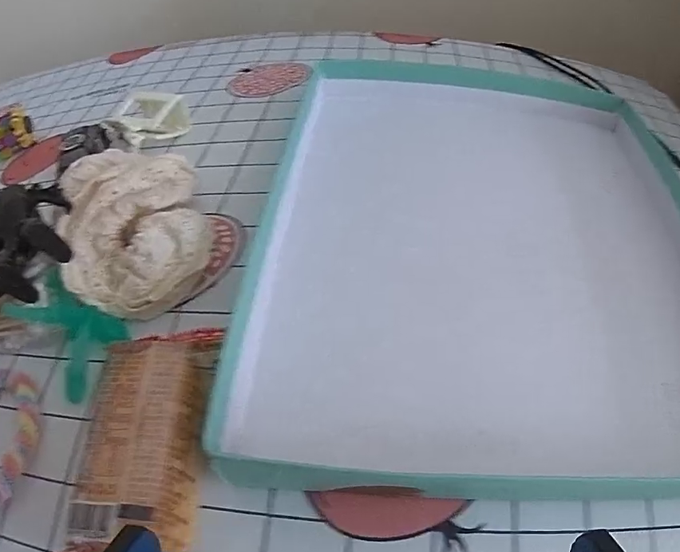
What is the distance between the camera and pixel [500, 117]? Pixel [500, 117] sits about 35.0 cm away.
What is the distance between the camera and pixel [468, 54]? Pixel [468, 54] sits about 45.3 cm away.
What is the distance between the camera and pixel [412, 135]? Pixel [412, 135] sits about 33.2 cm away.
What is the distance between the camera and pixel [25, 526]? Pixel [25, 526] sits about 16.5 cm away.
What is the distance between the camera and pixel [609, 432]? Pixel [609, 432] sits about 18.3 cm away.
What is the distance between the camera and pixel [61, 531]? Pixel [61, 531] sits about 16.4 cm away.
